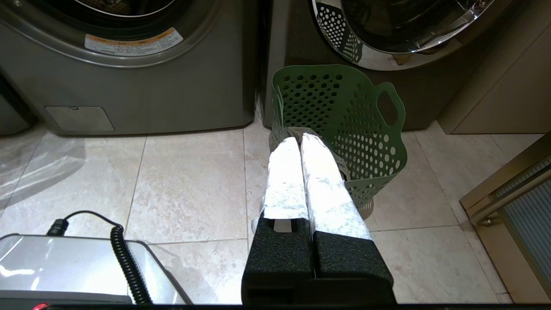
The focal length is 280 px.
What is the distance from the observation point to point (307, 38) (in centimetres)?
74.0

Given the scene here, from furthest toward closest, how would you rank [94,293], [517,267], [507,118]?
[507,118] → [517,267] → [94,293]

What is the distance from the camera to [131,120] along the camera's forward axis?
915 mm

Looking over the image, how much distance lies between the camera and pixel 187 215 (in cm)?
83.0

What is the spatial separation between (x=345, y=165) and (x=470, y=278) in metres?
0.49

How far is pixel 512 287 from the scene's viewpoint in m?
0.77

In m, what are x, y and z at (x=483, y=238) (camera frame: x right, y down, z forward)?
(0.652, 0.262, 0.861)

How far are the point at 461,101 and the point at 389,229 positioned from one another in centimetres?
59.0

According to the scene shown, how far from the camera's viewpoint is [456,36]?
2.473 feet

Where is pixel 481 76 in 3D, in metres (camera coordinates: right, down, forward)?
(0.705, -0.270, 0.942)

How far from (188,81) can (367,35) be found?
0.53 meters

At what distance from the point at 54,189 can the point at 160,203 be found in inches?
13.05

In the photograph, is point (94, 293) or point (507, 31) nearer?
point (94, 293)

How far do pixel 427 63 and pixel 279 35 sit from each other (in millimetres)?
451

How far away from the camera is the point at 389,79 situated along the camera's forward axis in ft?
2.86

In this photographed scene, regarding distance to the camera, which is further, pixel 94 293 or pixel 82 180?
pixel 82 180

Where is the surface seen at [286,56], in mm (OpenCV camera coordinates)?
(29, -282, 790)

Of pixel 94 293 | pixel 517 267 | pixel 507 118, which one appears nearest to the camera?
pixel 94 293

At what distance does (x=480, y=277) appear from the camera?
0.81 metres

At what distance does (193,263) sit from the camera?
75.2cm

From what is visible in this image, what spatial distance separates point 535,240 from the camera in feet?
2.33

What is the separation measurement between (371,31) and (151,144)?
0.80 meters

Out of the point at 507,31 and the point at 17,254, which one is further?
the point at 507,31
